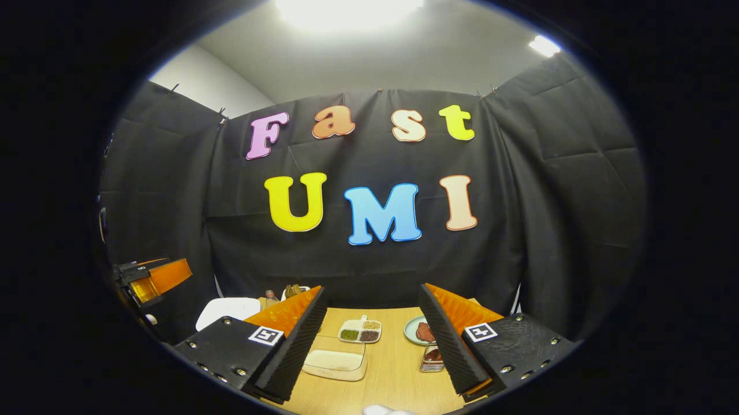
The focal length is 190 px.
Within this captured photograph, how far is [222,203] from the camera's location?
814 mm

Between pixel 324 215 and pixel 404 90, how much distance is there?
99.3 centimetres

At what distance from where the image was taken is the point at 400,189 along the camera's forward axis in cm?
87.4

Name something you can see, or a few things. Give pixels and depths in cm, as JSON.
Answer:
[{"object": "plate", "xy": [418, 332], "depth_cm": 52.3}]

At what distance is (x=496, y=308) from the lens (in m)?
0.724

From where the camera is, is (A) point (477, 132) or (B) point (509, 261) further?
(A) point (477, 132)

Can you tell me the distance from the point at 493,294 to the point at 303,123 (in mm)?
1509

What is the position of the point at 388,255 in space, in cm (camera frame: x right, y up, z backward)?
(8.2, -23.7, -85.7)

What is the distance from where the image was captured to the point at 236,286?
777 mm

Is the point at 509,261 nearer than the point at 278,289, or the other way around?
the point at 509,261

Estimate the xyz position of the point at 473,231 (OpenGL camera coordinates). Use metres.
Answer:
(0.513, -0.117, -0.833)

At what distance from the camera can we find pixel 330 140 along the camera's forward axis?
2.947 feet

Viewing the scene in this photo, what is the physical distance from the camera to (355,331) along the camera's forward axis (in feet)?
1.854

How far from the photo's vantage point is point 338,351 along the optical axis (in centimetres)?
44.8

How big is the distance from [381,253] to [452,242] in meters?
0.355

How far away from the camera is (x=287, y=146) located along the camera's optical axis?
2.950 feet

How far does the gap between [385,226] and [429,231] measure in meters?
0.213
